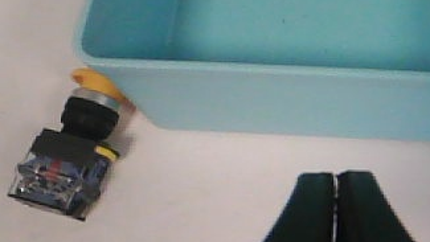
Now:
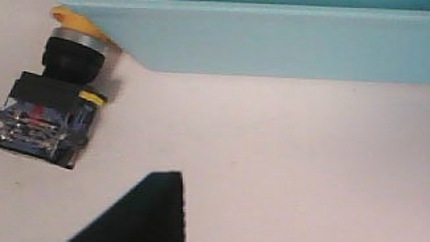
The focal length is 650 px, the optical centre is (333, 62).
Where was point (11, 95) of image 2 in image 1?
[31, 151]
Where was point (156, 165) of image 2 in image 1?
[166, 216]
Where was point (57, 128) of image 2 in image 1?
[73, 181]
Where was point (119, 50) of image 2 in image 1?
[133, 109]
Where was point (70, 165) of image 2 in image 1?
[82, 217]
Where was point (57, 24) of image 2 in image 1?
[76, 85]
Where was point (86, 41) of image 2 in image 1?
[103, 100]
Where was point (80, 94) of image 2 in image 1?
[95, 149]
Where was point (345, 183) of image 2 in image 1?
hidden
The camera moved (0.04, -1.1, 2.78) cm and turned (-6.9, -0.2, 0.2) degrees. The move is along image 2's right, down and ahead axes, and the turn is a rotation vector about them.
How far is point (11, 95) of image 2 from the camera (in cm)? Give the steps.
Match in image 1: (31, 151)
Lens distortion: small
Corrected for the turn = (31, 151) rotated by (6.9, 0.2, -0.2) degrees = (37, 73)
Disparity in x = 37 - 11 = 26 px
Pixels from centre = 37 - 333 = -296 px
Depth = (focal length * move right - pixels from centre * move ahead) / disparity = (650 * 0.04 - (-296) * 2.78) / 26 = (26 - (-822.88)) / 26 = 848.88 / 26 = 32.6 cm
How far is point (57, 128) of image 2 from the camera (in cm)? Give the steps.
Match in image 1: (73, 181)
Lens distortion: small
Corrected for the turn = (73, 181) rotated by (6.9, 0.2, -0.2) degrees = (80, 102)
Disparity in y = 102 - 128 = -26 px
Pixels from centre = 102 - 62 = 40 px
Depth = (focal length * move down - pixels from centre * move ahead) / disparity = (650 * (-1.1) - 40 * 2.78) / (-26) = (-715 - 111.2) / (-26) = -826.2 / (-26) = 31.8 cm
